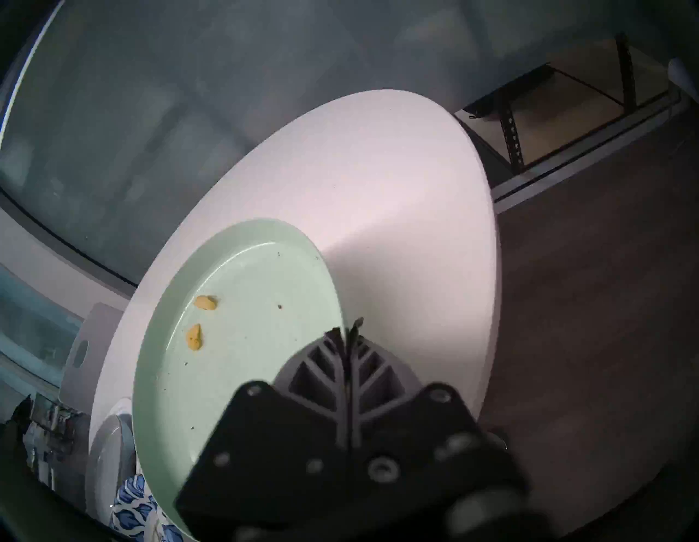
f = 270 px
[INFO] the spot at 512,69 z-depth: 26.9 in
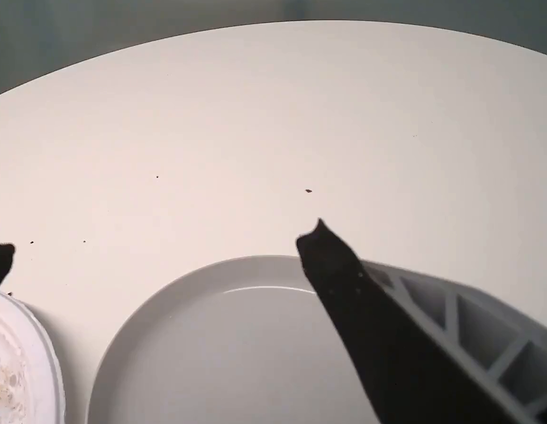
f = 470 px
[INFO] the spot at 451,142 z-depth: 16.7 in
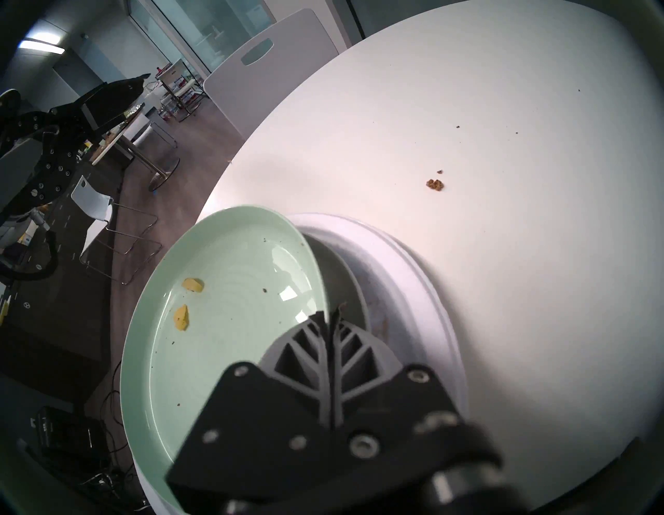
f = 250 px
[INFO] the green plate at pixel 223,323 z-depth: 6.9 in
